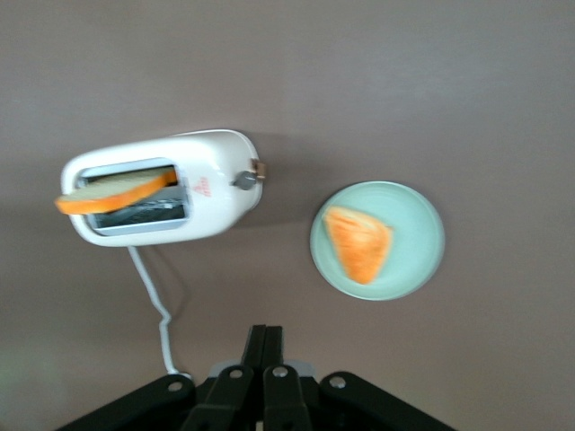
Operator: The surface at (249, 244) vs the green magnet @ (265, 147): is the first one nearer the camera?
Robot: I can't see the green magnet here.
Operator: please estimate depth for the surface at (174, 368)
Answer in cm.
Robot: Around 69.3 centimetres.
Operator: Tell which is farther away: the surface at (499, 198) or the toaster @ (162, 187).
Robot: Probably the surface at (499, 198).
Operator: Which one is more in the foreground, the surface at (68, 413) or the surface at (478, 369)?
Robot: Pretty sure it's the surface at (478, 369).
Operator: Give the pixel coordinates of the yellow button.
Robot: I don't see the yellow button anywhere in the frame.
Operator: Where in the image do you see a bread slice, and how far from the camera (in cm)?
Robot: (111, 194), 37.2 centimetres
